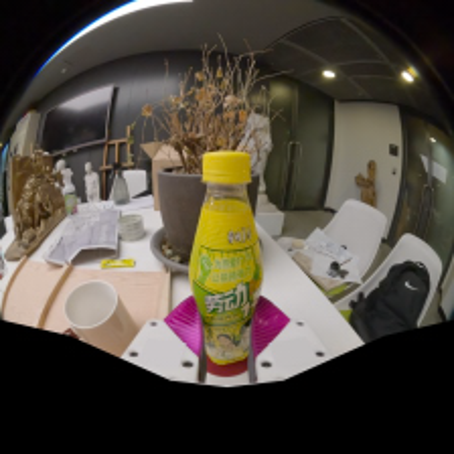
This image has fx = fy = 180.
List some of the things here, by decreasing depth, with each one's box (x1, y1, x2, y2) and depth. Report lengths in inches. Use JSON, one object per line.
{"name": "white plaster statue", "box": [85, 162, 101, 203], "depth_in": 65.8}
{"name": "white chair", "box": [124, 170, 148, 197], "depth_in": 59.3}
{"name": "wooden board", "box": [294, 251, 345, 292], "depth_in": 35.7}
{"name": "white chair", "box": [324, 199, 387, 278], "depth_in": 35.6}
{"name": "glass bottle", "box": [111, 164, 130, 205], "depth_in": 28.9}
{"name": "cardboard box", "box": [142, 142, 182, 211], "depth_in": 24.9}
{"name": "gray plant pot", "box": [158, 168, 259, 259], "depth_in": 11.7}
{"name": "white mug", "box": [65, 280, 138, 357], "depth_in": 6.9}

